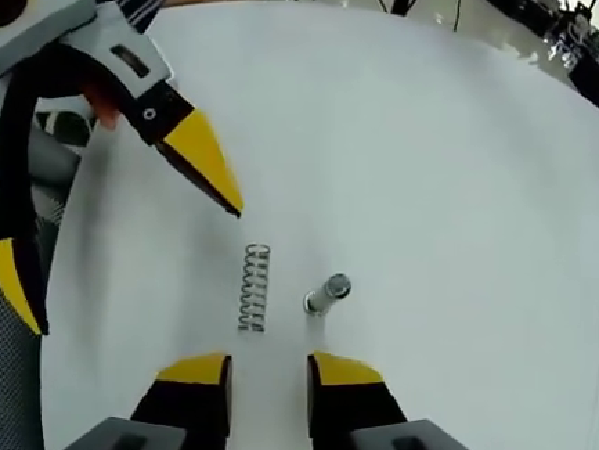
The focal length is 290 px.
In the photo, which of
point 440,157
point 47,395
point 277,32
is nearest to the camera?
point 47,395

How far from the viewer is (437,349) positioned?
0.17 m

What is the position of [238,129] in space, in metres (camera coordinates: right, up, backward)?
(-0.048, 0.078, -0.225)

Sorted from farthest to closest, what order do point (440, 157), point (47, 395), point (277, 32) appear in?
point (277, 32)
point (440, 157)
point (47, 395)

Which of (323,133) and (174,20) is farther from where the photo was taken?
(174,20)

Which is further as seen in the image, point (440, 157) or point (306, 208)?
point (440, 157)

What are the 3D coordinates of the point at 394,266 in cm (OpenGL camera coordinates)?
(6.6, -2.8, -19.1)

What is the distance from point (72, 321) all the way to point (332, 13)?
1.489 ft

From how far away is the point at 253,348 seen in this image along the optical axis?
161 mm

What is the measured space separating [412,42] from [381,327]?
14.07 inches

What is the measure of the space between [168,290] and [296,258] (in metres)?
0.09

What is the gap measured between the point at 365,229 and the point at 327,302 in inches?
3.14

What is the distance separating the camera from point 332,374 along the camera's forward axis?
0.09 m

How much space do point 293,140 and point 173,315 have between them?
156mm

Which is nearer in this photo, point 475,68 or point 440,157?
point 440,157

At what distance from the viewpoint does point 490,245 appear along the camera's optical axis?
0.21 meters

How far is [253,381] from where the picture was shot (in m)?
0.15

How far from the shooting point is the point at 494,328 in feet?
0.59

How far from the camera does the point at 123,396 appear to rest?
13.7cm

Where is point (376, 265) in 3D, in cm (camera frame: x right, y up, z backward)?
(5.2, -2.6, -19.1)

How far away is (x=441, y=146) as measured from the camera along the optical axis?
0.24 metres

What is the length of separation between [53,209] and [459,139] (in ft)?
1.24

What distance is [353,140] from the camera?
0.23m
